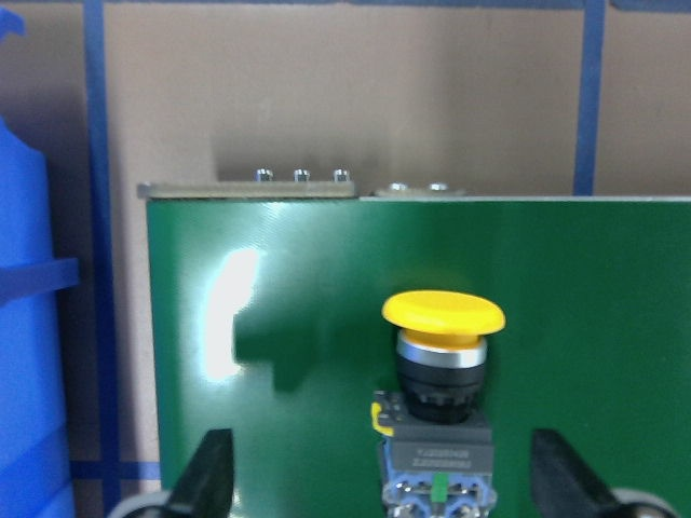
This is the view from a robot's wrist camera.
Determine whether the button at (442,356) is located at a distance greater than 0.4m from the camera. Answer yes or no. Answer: No.
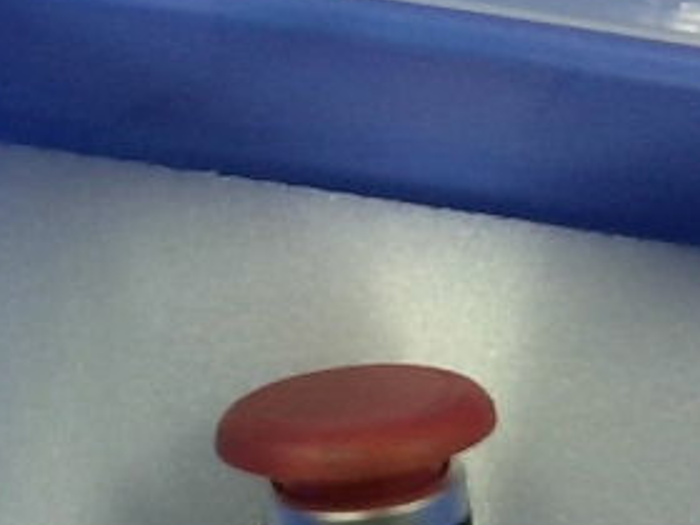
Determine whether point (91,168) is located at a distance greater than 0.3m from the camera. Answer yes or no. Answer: No.
